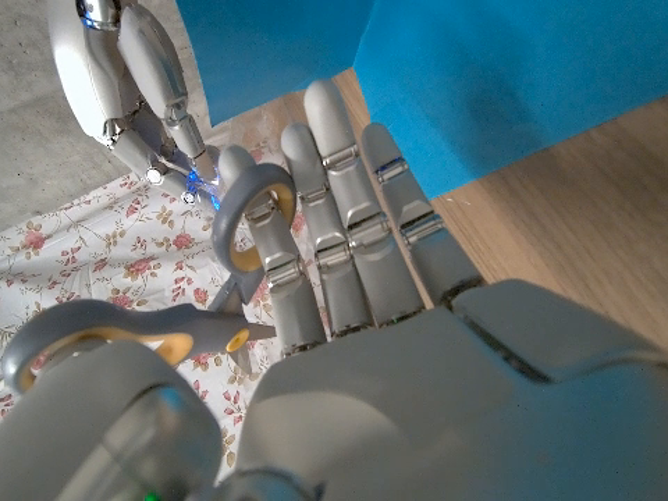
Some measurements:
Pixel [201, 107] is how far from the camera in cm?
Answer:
98.5
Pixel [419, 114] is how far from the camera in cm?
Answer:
23.2
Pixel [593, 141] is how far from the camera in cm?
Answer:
13.8
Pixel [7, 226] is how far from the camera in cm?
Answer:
97.6
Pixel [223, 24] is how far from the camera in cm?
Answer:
15.3
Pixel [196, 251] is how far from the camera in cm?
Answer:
81.4
